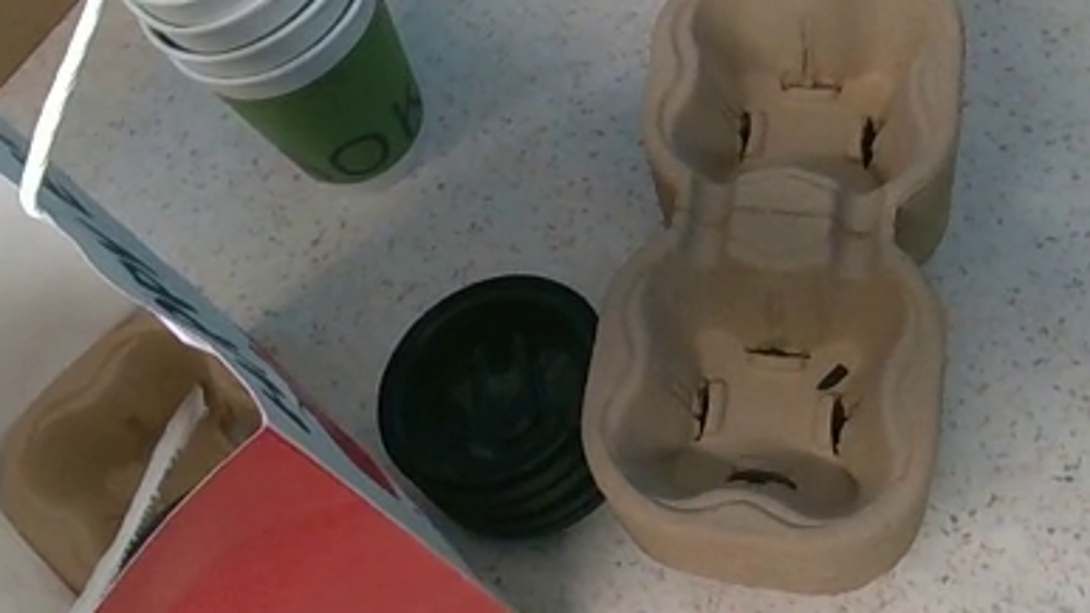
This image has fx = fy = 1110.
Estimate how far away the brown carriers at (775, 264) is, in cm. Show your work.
True size ≈ 8.9 cm
Edges: (646, 245), (931, 288)
Size in pixels = √((931 − 646)² + (288 − 245)²) = 288 px
Distance = focal length × true size ÷ size in pixels = 1110 × 8.9 ÷ 288 = 34.3 cm
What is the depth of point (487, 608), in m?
0.30
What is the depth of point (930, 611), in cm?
38.8
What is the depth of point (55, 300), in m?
0.41
